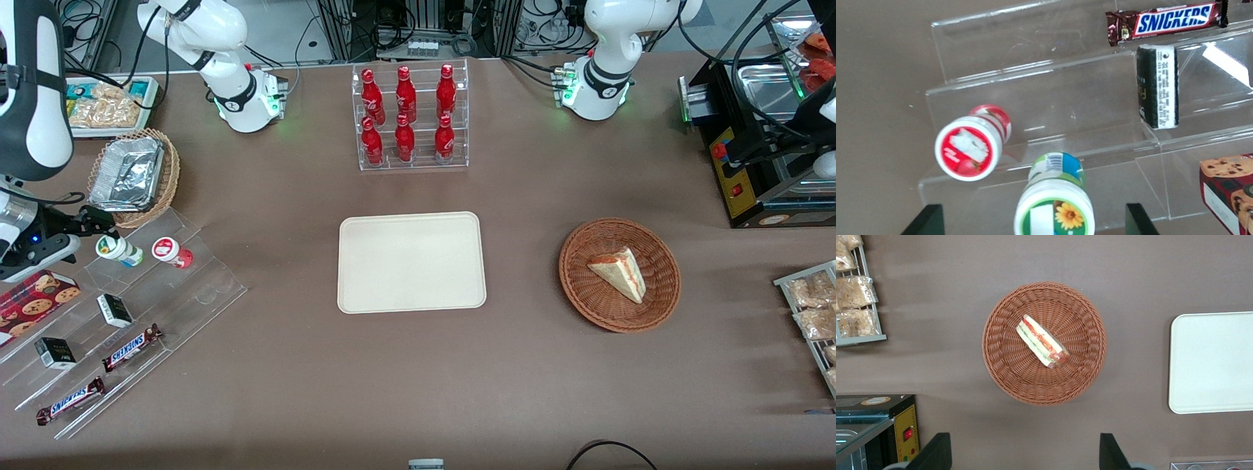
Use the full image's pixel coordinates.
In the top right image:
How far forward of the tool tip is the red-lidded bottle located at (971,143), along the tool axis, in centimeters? 10.7
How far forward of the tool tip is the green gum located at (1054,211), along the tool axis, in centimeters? 4.5
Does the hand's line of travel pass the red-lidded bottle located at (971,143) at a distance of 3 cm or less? no
